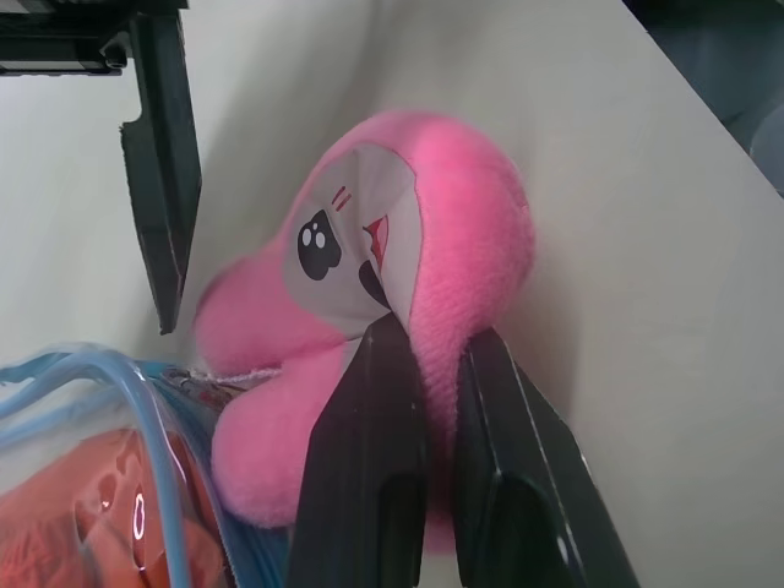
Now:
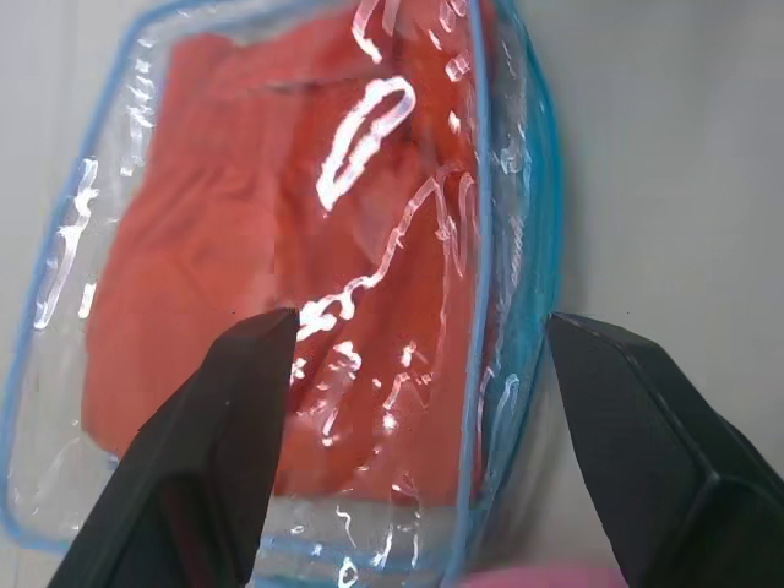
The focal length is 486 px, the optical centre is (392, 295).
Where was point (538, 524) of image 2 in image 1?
out of view
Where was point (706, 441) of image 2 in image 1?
on the gripper
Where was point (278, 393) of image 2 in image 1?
on the gripper
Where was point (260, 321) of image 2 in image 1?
on the gripper
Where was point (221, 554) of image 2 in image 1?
on the gripper
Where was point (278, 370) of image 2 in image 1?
on the gripper
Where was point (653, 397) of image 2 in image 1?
on the gripper
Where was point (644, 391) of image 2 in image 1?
on the gripper
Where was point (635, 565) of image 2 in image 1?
on the gripper
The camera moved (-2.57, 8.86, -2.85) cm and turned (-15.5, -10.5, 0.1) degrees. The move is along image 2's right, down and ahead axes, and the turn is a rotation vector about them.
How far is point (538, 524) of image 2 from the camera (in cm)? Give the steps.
In image 1: out of view, so can't triangulate
Depth by eye ~ 13.8 cm
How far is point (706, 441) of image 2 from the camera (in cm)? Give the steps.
In image 1: it moves with the camera, so can't triangulate
Depth by eye ~ 6.1 cm
